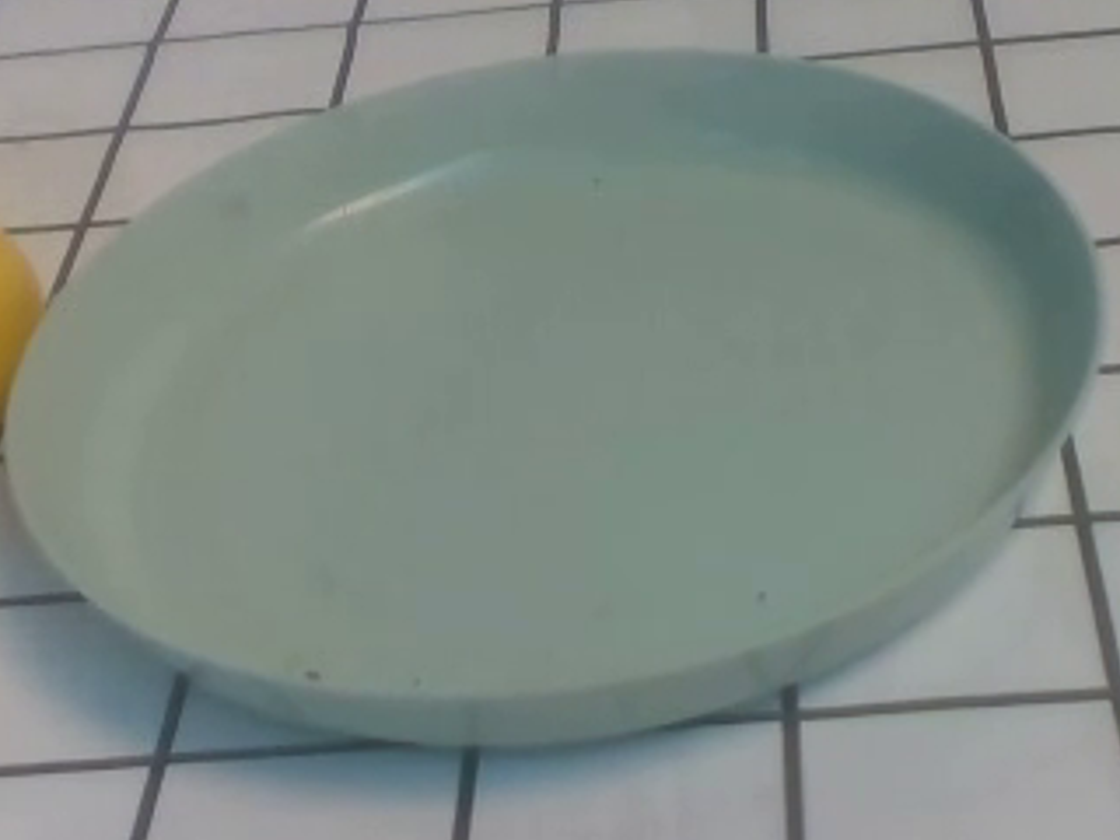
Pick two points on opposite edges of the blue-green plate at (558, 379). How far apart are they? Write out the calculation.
True span ≈ 18.8 cm
Edges: (18, 509), (1099, 293)
Span in pixels = √((1099 - 18)² + (509 - 293)²) = 1102 px
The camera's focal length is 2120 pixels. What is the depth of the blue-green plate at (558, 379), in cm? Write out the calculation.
Depth = focal length × true span / span in pixels = 2120 × 18.8 / 1102 = 36.2 cm
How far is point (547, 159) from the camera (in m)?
0.447
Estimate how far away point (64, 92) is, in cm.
51.2
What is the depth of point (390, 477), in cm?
37.3
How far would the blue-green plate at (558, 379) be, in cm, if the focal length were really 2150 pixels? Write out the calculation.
Depth = focal length × true span / span in pixels = 2150 × 18.8 / 1102 = 36.7 cm
